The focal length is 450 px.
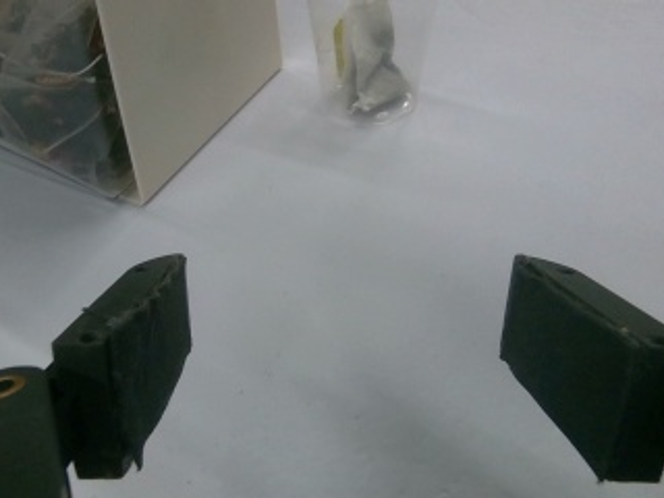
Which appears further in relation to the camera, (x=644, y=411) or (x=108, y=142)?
(x=108, y=142)

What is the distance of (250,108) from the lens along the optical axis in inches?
9.26

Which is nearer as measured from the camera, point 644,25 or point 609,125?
point 609,125

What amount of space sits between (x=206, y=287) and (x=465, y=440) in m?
0.10

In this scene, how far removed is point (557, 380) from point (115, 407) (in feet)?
0.24

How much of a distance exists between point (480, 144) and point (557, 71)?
0.08 m

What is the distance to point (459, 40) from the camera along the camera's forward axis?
27.5cm

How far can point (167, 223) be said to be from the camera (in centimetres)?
18.5

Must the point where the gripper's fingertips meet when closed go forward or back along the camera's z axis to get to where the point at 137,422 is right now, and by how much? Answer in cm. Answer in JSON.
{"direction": "back", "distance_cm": 4.2}

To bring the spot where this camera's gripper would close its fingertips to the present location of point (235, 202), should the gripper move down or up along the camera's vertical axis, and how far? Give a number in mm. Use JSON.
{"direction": "up", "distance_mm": 29}

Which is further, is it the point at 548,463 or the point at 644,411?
the point at 548,463

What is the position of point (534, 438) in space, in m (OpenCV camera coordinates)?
(0.057, 0.054, 0.131)

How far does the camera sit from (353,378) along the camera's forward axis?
142mm

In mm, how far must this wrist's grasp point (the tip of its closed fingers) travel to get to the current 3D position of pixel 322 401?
46

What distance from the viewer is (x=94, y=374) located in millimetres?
64

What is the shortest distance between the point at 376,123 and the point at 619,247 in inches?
4.50

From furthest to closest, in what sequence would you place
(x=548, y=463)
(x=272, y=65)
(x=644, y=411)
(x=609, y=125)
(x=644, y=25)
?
(x=644, y=25)
(x=272, y=65)
(x=609, y=125)
(x=548, y=463)
(x=644, y=411)

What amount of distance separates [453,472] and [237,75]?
0.19 metres

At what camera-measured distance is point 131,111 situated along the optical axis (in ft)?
0.55

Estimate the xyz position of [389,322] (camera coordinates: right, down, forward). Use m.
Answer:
(0.019, 0.025, 0.154)

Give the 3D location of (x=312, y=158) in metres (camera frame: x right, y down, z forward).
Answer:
(-0.009, -0.042, 0.208)

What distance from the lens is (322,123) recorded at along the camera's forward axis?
225mm

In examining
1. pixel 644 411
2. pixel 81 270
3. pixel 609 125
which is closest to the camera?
pixel 644 411

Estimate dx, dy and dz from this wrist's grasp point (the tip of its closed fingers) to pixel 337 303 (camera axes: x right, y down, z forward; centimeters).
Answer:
(0.0, 1.1, 4.7)

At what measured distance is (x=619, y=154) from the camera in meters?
0.21

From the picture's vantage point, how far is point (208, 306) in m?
0.16

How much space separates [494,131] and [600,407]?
170 millimetres
